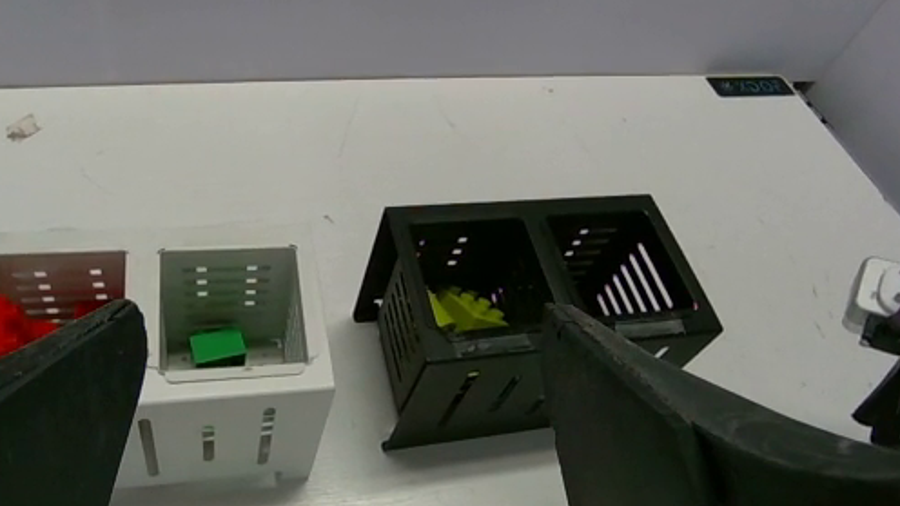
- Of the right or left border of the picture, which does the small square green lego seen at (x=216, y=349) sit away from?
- right
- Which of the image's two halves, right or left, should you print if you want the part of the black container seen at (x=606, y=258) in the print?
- right
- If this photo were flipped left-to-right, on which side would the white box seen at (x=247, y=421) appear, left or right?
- right
